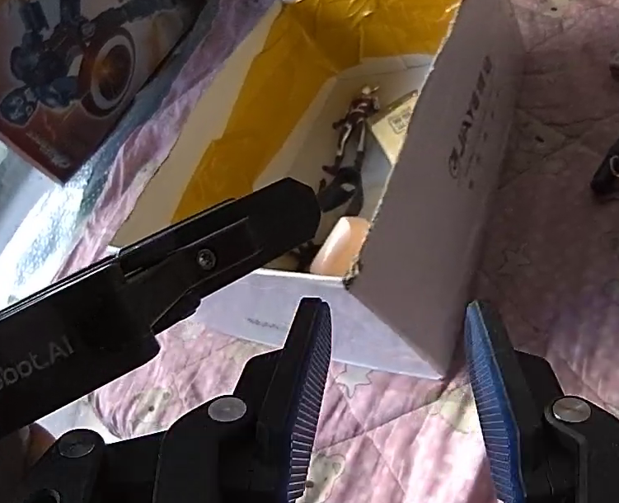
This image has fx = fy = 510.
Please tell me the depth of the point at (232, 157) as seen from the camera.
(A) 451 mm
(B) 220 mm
(A)
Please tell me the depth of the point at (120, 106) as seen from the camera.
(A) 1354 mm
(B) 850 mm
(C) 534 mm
(B)
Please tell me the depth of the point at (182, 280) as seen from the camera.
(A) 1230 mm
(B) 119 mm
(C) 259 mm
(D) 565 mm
(B)
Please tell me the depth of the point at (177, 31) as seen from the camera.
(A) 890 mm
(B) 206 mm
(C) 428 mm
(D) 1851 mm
(A)
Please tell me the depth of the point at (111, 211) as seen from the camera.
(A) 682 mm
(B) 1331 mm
(A)
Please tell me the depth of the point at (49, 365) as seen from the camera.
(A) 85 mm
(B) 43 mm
(A)
